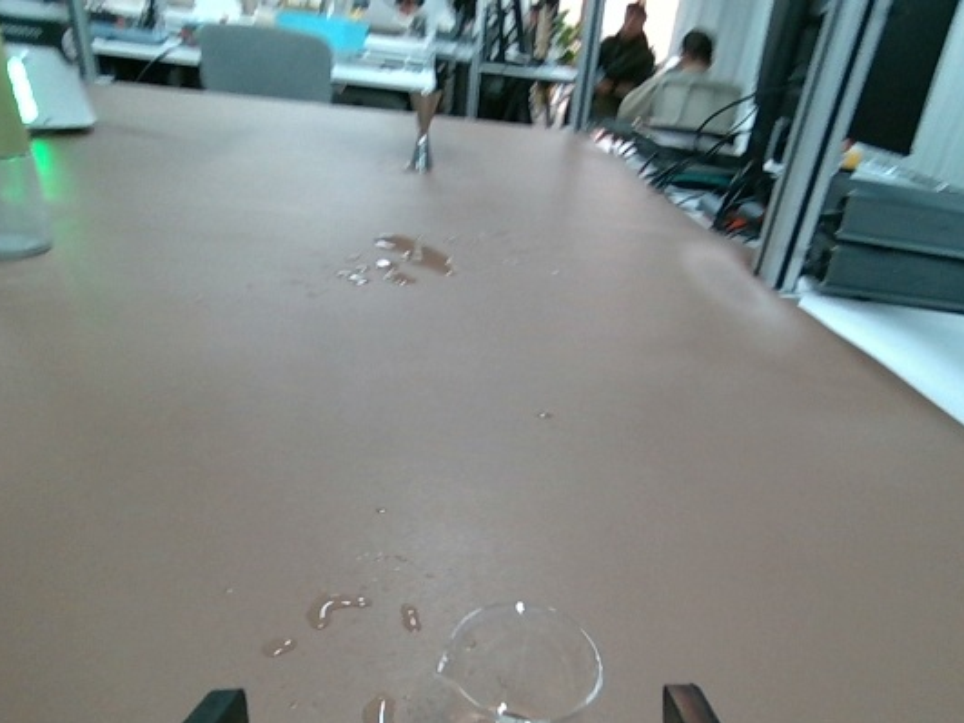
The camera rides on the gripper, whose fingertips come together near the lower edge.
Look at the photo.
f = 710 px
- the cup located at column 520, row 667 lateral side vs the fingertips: right
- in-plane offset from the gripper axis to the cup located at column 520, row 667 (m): 0.018 right, 0.051 down
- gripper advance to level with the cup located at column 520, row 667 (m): 0.126
